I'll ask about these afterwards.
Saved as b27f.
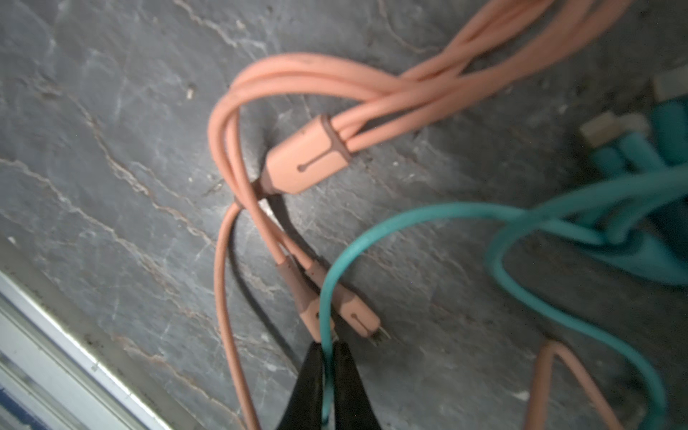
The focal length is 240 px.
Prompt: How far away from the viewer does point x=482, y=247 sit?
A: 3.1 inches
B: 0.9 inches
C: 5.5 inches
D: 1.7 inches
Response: A

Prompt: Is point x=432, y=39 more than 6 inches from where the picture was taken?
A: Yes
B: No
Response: B

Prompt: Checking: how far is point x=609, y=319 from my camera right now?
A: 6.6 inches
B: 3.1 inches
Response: B

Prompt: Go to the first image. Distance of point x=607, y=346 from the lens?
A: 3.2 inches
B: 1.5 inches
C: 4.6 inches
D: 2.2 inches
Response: A

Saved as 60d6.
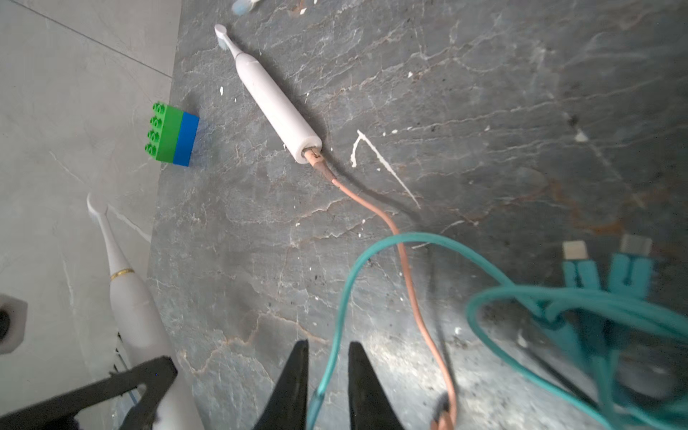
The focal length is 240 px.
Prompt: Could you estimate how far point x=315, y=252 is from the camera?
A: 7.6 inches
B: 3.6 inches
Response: A

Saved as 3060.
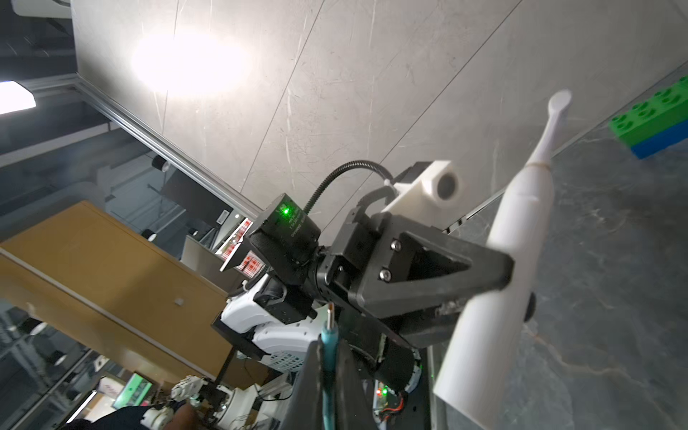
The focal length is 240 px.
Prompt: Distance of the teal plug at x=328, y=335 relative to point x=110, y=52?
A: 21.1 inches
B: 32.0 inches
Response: B

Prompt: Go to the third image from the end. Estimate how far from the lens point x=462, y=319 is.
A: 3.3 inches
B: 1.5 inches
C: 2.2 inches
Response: A

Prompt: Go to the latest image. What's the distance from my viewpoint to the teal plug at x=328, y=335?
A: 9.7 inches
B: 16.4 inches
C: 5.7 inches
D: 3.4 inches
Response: D

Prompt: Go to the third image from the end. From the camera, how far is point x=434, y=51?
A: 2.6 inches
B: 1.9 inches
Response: A

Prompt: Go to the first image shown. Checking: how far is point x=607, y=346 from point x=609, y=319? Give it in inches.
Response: 0.4 inches

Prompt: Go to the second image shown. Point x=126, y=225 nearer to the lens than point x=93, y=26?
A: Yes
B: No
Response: B

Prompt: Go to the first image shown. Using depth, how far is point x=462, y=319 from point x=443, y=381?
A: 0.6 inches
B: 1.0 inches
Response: B

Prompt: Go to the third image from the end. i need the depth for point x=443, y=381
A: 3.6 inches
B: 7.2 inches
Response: A

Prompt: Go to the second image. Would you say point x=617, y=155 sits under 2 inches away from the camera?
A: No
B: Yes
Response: A

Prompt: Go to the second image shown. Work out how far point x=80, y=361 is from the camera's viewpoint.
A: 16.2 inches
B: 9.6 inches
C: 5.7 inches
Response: A

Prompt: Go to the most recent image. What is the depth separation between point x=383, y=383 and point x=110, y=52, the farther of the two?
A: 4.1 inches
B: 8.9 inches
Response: B

